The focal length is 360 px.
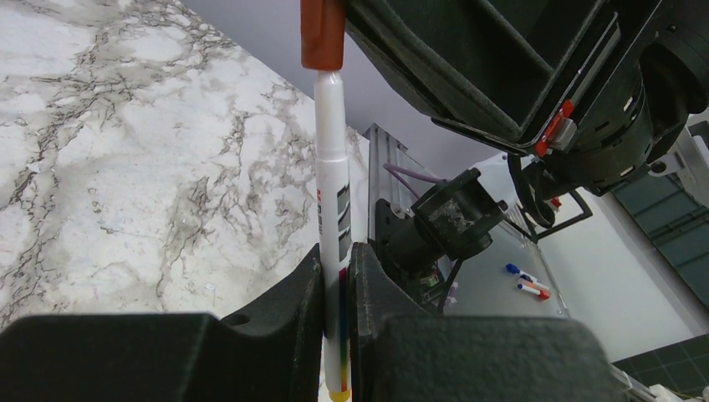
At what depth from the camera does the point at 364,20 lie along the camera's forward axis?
9.2cm

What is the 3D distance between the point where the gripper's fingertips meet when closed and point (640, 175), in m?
0.189

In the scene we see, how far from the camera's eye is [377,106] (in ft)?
2.206

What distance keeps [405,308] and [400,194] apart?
0.529 m

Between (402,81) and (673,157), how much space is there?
2.623 feet

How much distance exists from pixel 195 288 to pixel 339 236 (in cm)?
21.6

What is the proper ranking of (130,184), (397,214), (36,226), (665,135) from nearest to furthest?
(665,135) → (36,226) → (130,184) → (397,214)

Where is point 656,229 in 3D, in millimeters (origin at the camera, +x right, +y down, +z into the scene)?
(1710, 139, 2052)

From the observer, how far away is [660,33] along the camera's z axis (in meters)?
0.164

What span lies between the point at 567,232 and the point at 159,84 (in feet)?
8.655

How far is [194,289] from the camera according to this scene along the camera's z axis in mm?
280

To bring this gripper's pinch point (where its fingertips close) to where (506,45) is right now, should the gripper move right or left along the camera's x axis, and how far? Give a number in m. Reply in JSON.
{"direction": "right", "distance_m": 0.053}

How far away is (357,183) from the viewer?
0.541m

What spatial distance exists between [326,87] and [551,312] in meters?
0.806

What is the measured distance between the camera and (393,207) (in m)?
0.552

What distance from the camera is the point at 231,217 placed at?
13.64 inches

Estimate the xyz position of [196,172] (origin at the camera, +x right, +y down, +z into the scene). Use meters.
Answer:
(-0.157, -0.032, 0.353)

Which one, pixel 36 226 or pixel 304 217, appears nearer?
pixel 36 226

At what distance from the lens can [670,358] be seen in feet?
5.463

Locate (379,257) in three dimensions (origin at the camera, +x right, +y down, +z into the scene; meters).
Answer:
(0.027, 0.066, 0.460)

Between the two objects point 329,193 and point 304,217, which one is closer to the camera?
point 329,193

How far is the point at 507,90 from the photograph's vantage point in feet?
0.382

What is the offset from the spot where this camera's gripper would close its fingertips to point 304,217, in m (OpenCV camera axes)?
(-0.054, -0.005, 0.269)

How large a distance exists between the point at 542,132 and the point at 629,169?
4.95 inches

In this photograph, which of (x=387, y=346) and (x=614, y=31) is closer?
(x=387, y=346)

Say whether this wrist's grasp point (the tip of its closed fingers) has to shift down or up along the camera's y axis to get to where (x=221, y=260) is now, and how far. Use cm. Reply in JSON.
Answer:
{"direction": "down", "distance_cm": 2.9}

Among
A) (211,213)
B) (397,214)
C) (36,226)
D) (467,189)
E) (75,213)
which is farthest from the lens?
(397,214)
